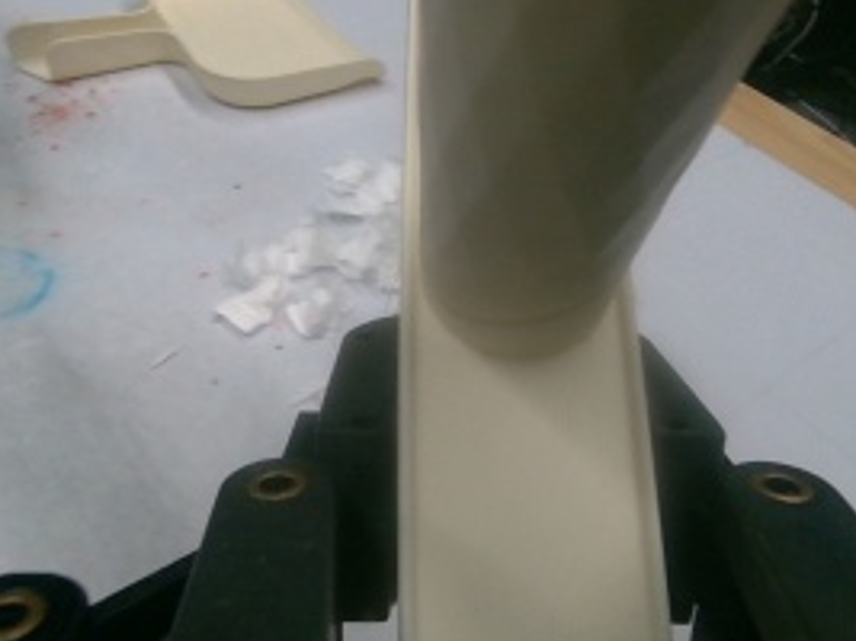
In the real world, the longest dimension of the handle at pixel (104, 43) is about 3 in.
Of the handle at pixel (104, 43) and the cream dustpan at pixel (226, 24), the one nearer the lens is the handle.
